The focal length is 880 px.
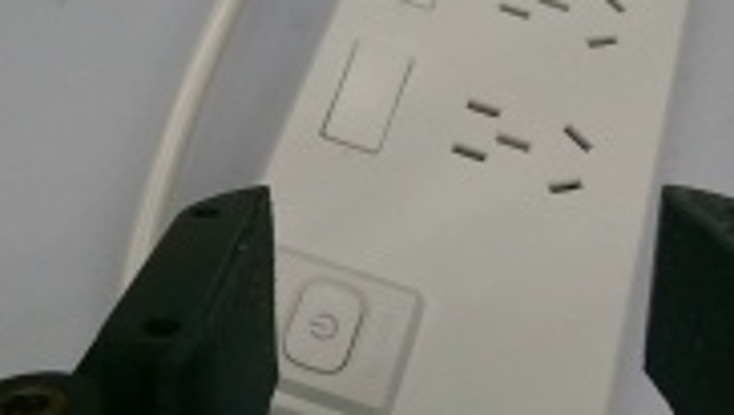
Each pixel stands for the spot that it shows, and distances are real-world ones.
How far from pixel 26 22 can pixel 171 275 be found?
173 mm

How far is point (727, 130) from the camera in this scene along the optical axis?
23.9 cm

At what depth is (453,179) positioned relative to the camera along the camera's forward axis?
197 millimetres

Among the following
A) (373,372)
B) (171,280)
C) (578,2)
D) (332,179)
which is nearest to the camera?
(171,280)

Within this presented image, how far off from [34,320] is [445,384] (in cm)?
9.5

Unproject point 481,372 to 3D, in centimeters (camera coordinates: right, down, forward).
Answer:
(2.4, 3.4, 17.7)

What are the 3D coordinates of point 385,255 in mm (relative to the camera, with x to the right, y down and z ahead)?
(4, 10, 187)

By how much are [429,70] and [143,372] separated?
14.5cm

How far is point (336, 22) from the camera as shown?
0.703ft

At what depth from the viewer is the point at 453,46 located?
214mm

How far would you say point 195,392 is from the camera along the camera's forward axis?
0.252ft

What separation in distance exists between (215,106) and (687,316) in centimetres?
15.7

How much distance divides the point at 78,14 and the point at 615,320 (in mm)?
160

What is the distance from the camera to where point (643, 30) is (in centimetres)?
22.1

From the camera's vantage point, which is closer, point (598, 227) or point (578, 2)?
point (598, 227)

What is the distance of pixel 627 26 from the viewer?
0.725 ft

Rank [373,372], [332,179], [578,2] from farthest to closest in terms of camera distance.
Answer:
[578,2] > [332,179] > [373,372]

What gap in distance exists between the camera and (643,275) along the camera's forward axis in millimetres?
213

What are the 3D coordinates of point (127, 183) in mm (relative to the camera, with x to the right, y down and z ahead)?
(-58, -6, 218)

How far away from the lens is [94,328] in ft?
0.657

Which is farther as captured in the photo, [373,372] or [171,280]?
[373,372]
